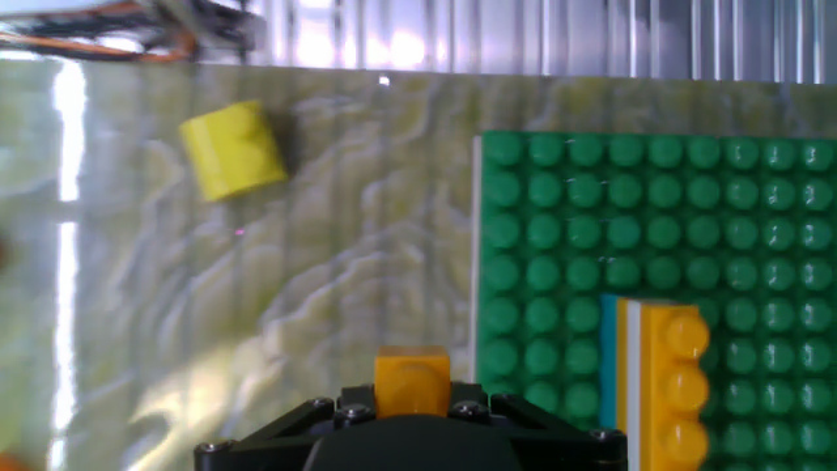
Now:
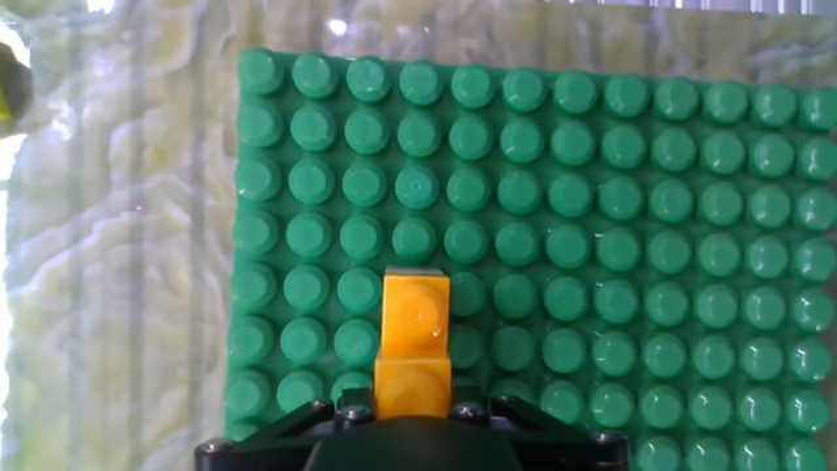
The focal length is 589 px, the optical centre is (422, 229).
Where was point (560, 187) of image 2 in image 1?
[736, 227]
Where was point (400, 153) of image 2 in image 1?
[612, 206]
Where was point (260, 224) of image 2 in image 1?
[511, 265]
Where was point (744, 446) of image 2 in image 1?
out of view
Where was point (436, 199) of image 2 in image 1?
[639, 241]
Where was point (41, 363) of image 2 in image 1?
[308, 375]
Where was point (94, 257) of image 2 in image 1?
[350, 288]
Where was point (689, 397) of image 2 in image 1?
[833, 394]
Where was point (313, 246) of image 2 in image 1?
[548, 281]
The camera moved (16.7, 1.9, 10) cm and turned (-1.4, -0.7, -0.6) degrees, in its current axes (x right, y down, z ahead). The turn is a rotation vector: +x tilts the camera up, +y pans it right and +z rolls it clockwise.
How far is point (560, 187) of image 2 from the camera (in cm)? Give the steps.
Same point in image 1: (736, 227)
Lens distortion: small
Without the rotation = (736, 227) rotated by (1.4, 0.7, 0.6) degrees = (745, 216)
Parallax in x = 745 − 560 = 185 px
Pixels from centre = 745 − 422 = 323 px
Depth = (focal length × move right − pixels from centre × move ahead) ÷ parallax = (589 × 16.7 − 323 × 10) ÷ 185 = (9836.3 − 3230) ÷ 185 = 6606.3 ÷ 185 = 35.7 cm
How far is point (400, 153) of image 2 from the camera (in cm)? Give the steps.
Same point in image 1: (612, 206)
Lens distortion: small
Without the rotation = (612, 206) rotated by (1.4, 0.7, 0.6) degrees = (621, 193)
Parallax in x = 621 − 400 = 221 px
Pixels from centre = 621 − 422 = 199 px
Depth = (focal length × move right − pixels from centre × move ahead) ÷ parallax = (589 × 16.7 − 199 × 10) ÷ 221 = (9836.3 − 1990) ÷ 221 = 7846.3 ÷ 221 = 35.5 cm
